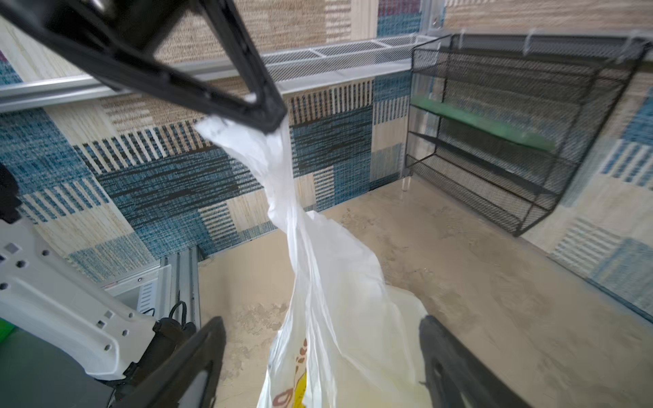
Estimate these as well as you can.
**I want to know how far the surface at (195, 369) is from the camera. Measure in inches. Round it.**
~3 in.

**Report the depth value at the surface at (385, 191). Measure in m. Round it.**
~0.76 m.

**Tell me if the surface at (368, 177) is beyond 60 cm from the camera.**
Yep.

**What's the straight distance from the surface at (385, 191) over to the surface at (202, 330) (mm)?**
~728 mm.

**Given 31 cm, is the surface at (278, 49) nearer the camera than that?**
Nope.

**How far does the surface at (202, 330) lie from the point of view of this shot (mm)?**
~83 mm.

